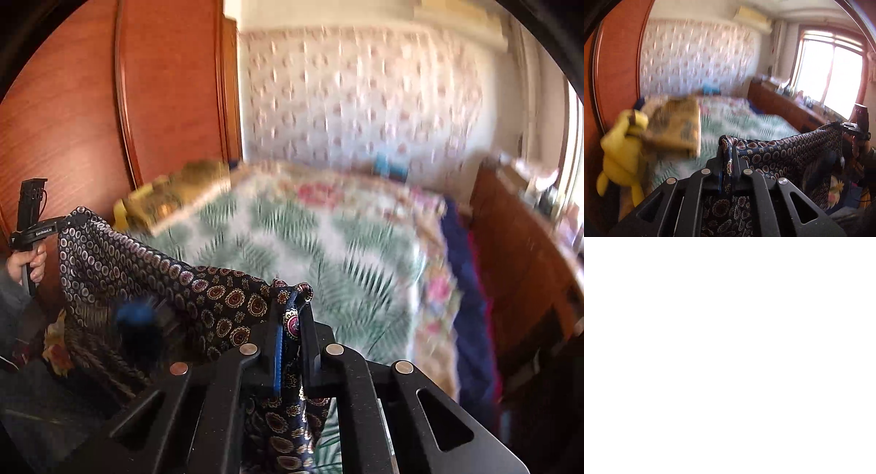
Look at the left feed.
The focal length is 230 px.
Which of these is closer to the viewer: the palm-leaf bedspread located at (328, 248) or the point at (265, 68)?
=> Going with the palm-leaf bedspread located at (328, 248).
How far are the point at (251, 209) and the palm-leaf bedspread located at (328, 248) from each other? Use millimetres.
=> I'd say 223 mm.
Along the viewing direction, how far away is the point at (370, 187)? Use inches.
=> It's about 49.4 in away.
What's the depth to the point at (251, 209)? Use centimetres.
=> Roughly 53.4 cm from the viewpoint.
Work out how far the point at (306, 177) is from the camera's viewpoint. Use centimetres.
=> Approximately 136.6 cm.
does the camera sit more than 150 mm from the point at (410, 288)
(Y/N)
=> Y
